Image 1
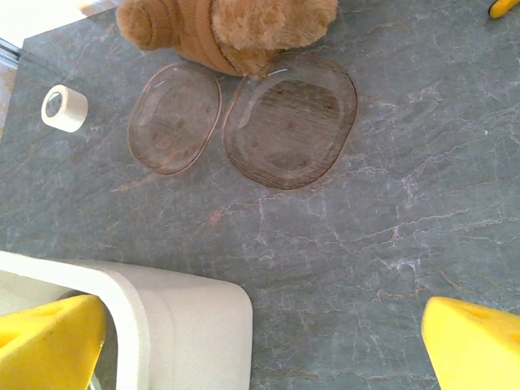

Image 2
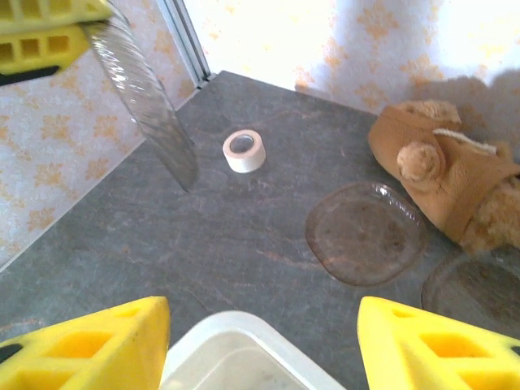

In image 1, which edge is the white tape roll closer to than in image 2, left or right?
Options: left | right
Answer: left
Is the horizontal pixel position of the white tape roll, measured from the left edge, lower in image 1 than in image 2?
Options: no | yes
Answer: yes
